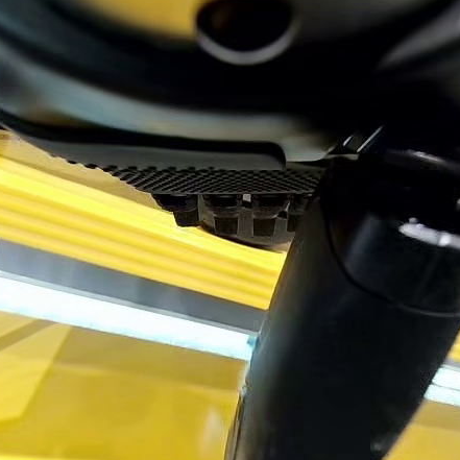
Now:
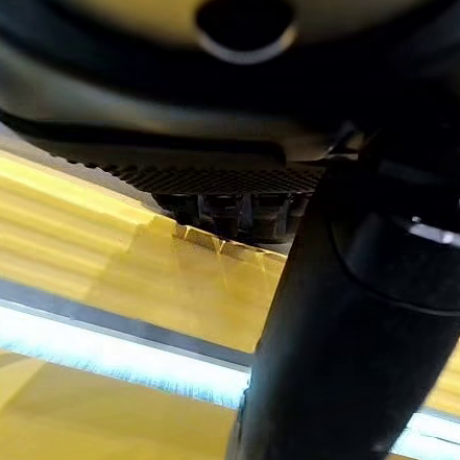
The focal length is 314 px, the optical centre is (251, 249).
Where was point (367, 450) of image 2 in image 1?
on the gripper
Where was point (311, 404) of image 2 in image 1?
on the gripper
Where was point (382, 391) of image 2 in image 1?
on the gripper
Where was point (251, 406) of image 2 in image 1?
on the gripper
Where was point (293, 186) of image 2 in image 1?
on the gripper
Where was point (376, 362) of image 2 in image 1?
on the gripper
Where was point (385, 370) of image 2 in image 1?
on the gripper
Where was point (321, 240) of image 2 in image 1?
on the gripper
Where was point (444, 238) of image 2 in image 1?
on the gripper
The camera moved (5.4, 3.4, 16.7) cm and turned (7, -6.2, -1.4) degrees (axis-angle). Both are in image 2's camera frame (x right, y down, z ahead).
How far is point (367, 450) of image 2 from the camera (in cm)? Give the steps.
Same point in image 1: it moves with the camera, so can't triangulate
Estimated depth ≈ 6.6 cm
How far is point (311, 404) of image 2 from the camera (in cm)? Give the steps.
Same point in image 1: it moves with the camera, so can't triangulate
Estimated depth ≈ 6.5 cm
